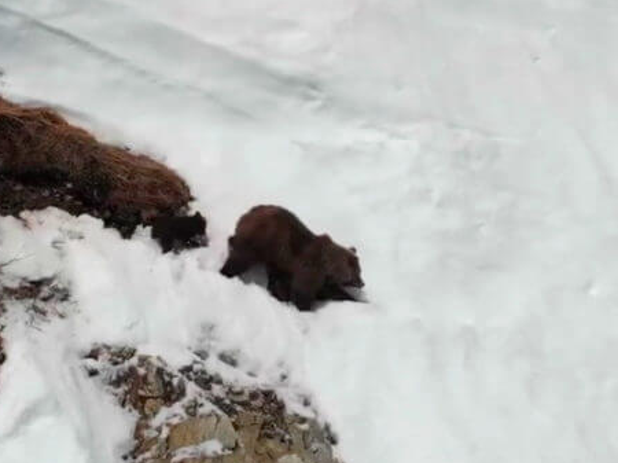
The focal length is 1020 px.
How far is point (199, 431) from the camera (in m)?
4.871
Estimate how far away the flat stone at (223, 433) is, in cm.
494.9
